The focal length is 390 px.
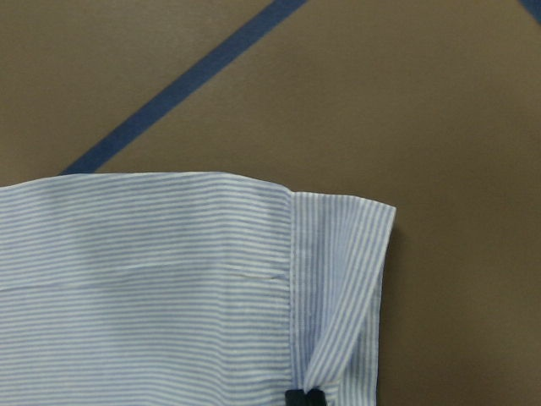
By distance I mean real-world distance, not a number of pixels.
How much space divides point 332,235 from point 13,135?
16.2 centimetres

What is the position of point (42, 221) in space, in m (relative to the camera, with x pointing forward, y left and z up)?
(0.188, 0.110, -0.009)

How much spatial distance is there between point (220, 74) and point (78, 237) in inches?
4.00

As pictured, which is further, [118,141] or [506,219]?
[118,141]

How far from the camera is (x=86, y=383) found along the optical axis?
0.183 m

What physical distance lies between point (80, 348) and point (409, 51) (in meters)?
0.201

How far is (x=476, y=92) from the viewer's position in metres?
0.166

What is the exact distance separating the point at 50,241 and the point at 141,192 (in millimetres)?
52

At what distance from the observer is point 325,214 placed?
0.169 m

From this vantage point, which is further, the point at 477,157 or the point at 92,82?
the point at 92,82

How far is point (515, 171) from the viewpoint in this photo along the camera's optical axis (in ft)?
0.534

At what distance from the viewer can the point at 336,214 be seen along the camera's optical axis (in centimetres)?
16.7

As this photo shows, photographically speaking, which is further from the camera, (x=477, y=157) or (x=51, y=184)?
(x=51, y=184)

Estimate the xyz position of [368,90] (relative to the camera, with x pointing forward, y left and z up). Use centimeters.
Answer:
(17.1, -4.3, 4.9)

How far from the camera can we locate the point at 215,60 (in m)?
0.180

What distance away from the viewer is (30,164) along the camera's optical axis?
0.190 meters

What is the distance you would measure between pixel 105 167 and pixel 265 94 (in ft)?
0.273

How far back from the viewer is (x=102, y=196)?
18.3cm

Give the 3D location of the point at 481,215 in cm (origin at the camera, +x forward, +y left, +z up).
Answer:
(16.4, -8.8, -0.6)

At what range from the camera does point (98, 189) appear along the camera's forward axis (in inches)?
7.24

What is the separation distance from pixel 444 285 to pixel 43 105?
203 mm
